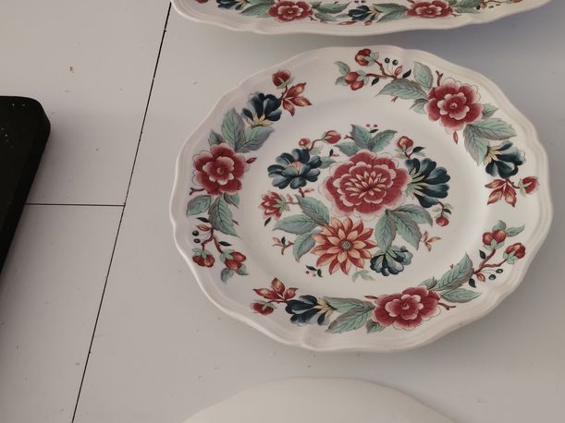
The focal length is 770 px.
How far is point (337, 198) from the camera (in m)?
0.498
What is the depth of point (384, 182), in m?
0.498
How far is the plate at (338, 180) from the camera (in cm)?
51.0
